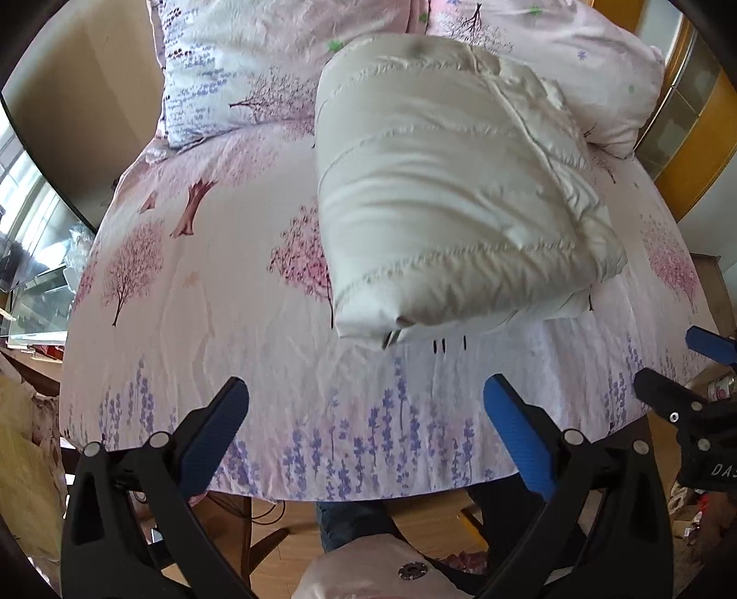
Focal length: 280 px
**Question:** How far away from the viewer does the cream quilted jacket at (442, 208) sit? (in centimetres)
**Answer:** I'd say 15.1 cm.

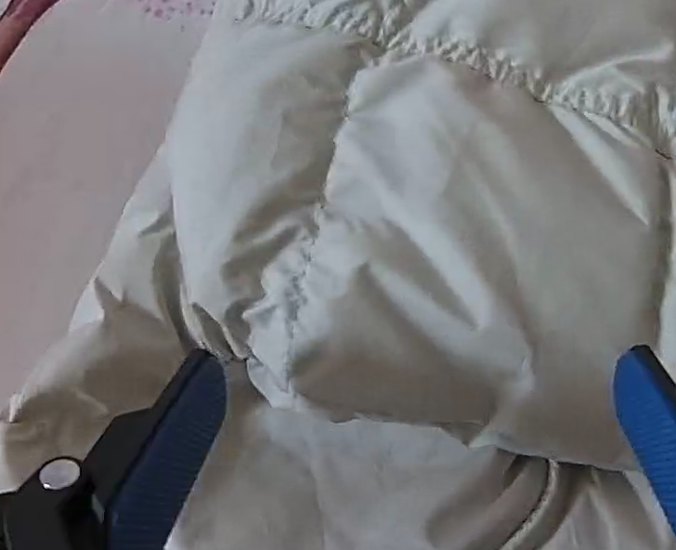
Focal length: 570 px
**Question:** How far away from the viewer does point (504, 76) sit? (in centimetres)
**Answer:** I'd say 15.3 cm.

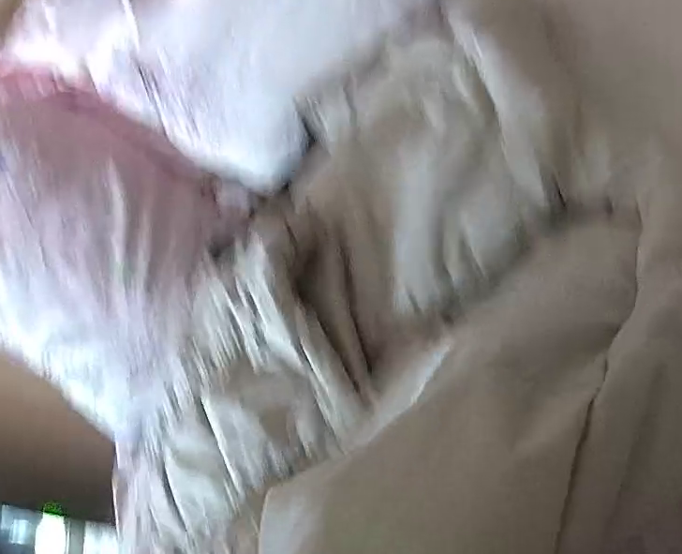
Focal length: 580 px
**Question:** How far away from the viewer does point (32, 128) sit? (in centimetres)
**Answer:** I'd say 54.9 cm.

